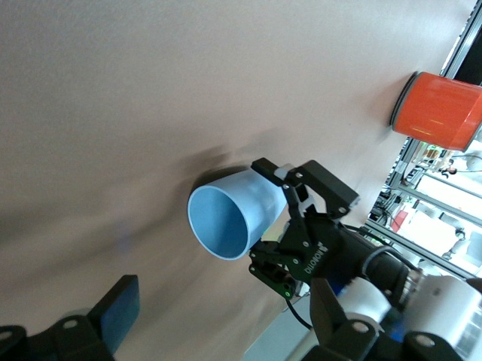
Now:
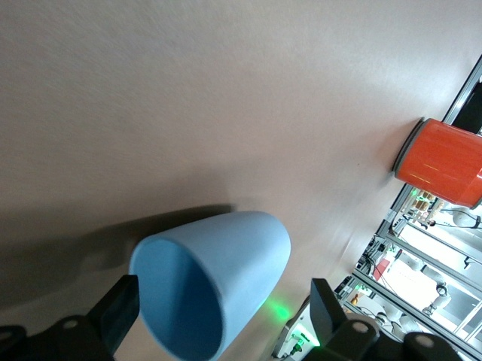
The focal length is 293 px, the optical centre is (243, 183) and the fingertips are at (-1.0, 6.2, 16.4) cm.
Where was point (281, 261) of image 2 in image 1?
[282, 200]
